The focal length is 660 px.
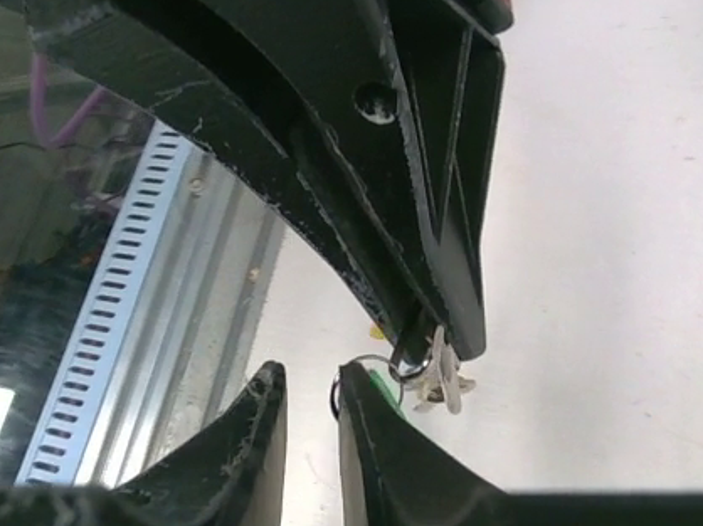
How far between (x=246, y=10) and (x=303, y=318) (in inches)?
13.74

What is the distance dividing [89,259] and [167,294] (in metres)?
0.07

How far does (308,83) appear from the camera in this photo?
0.379ft

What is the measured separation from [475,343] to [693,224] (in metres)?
0.36

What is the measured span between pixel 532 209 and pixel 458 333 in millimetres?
330

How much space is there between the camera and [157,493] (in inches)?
2.88

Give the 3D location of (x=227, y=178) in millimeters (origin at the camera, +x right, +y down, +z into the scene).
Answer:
(-93, -63, 493)

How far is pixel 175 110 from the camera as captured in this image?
124 mm

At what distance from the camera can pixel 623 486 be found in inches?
15.19

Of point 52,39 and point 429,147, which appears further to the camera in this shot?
point 429,147

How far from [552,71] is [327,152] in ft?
1.43

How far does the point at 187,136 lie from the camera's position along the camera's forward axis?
0.429 ft

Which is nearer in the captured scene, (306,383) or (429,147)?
(429,147)

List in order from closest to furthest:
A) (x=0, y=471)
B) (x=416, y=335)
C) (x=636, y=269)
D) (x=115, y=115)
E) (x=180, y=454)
(x=180, y=454) < (x=416, y=335) < (x=0, y=471) < (x=636, y=269) < (x=115, y=115)

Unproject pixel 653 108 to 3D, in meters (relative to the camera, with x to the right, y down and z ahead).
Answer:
(0.224, -0.115, 0.503)

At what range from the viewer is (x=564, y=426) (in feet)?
1.32

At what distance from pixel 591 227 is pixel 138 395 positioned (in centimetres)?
32.8

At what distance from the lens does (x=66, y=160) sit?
20.03 inches

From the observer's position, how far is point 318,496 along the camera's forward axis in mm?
390

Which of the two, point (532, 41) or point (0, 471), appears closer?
point (0, 471)

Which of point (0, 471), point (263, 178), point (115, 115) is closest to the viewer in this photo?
point (263, 178)

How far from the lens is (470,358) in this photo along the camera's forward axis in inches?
6.61

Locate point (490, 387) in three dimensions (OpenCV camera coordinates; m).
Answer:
(0.087, 0.079, 0.415)
